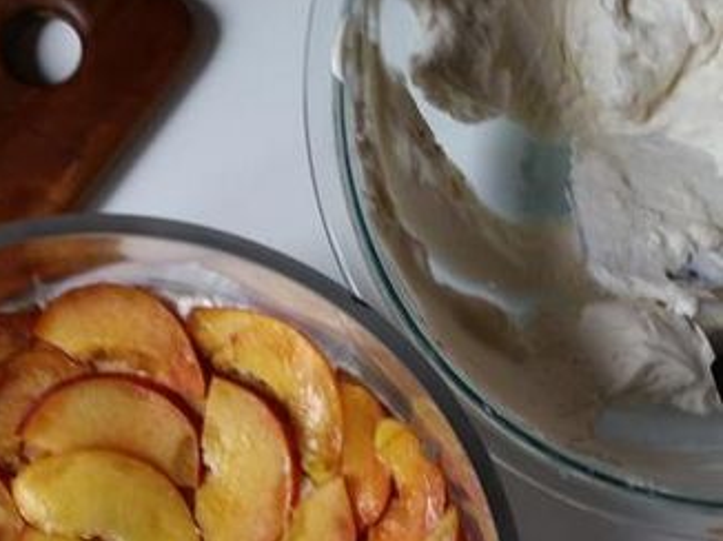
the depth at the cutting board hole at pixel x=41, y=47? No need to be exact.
roughly 89 cm
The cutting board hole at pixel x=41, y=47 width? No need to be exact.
roughly 3 cm
